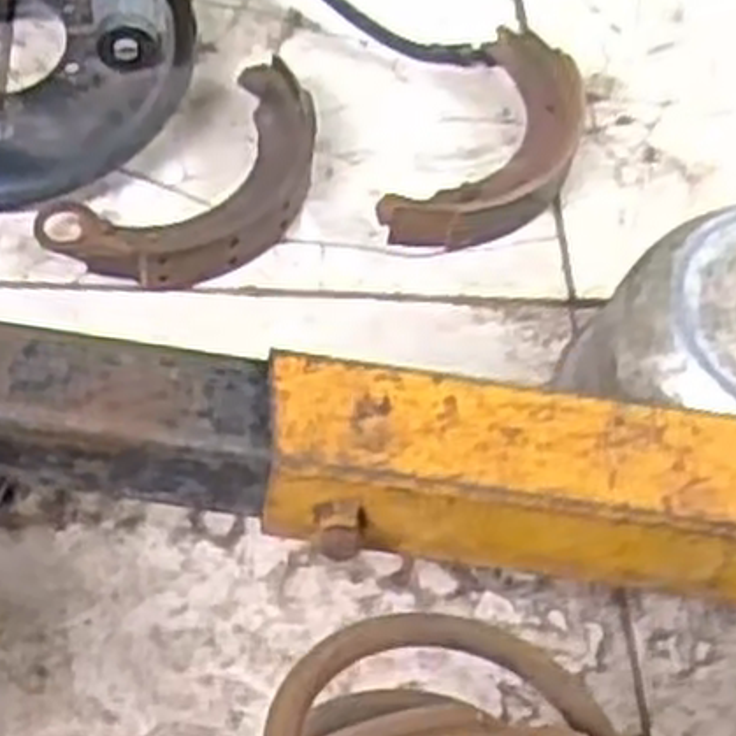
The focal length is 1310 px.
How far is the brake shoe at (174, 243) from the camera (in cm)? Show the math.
Edges: (47, 249), (297, 78)
Physical size across the line of sight: about 21.0 cm
Size in the image = sqrt((297 - 47)^2 + (249 - 78)^2) = 303 px
Depth = focal length * physical size / size in the image = 1310 * 21.0 / 303 = 90.8 cm
